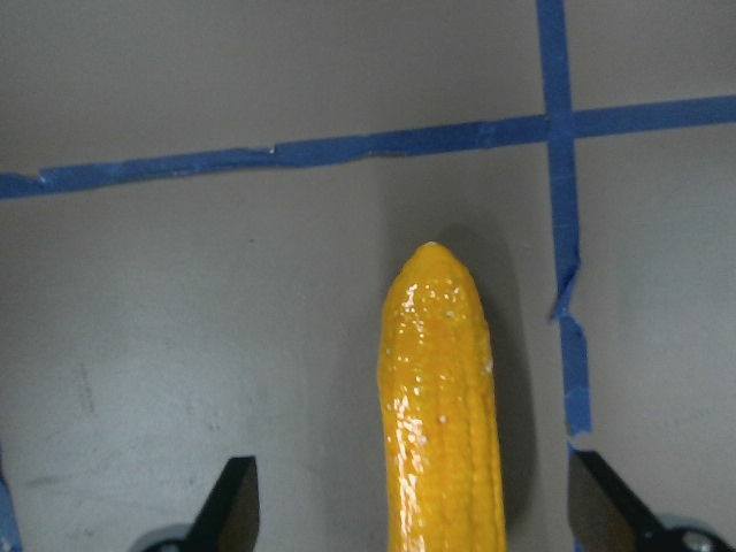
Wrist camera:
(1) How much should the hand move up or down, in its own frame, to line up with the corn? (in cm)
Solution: 2.7 cm up
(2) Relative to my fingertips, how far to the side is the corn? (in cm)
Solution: 0.9 cm right
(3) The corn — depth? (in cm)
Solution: 17.3 cm
